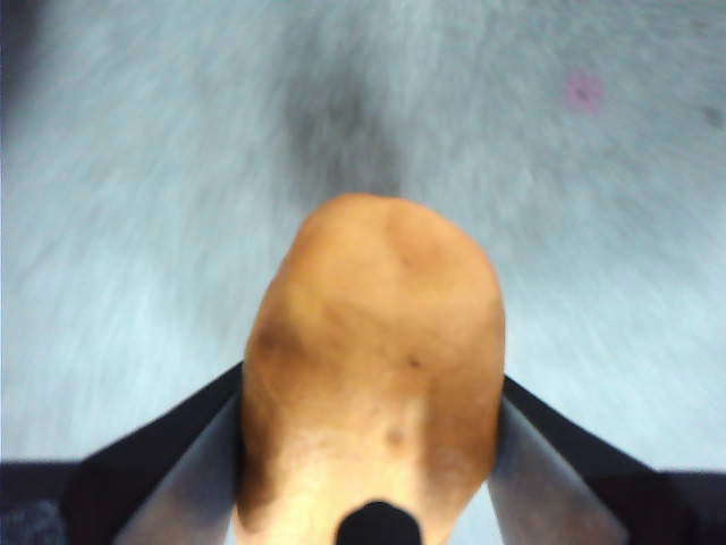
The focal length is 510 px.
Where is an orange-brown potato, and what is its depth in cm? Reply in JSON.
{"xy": [374, 358], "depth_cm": 8.4}
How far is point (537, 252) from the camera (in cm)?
15.9
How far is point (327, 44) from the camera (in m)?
0.138
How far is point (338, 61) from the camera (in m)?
0.140
